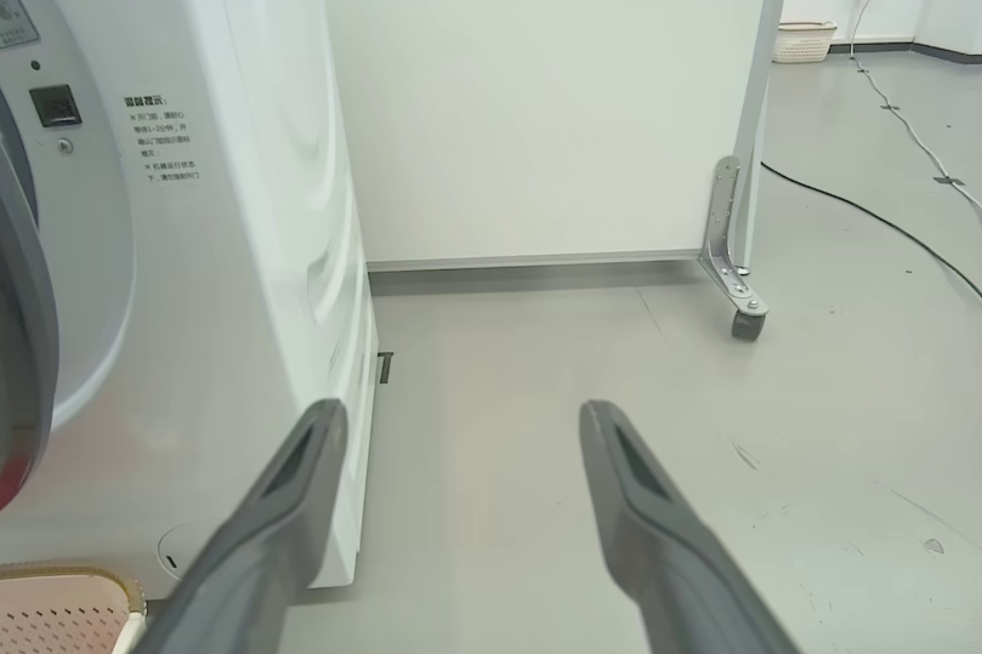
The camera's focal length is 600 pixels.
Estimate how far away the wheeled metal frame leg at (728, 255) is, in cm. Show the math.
Real size: about 25.7 cm
Endpoints: (713, 177), (744, 339)
Size in pixels = sqrt((744 - 713)^2 + (339 - 177)^2) = 165 px
Distance = focal length * real size / size in pixels = 600 * 25.7 / 165 = 93.5 cm
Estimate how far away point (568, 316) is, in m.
0.97
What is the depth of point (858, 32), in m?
2.61
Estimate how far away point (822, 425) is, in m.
0.73
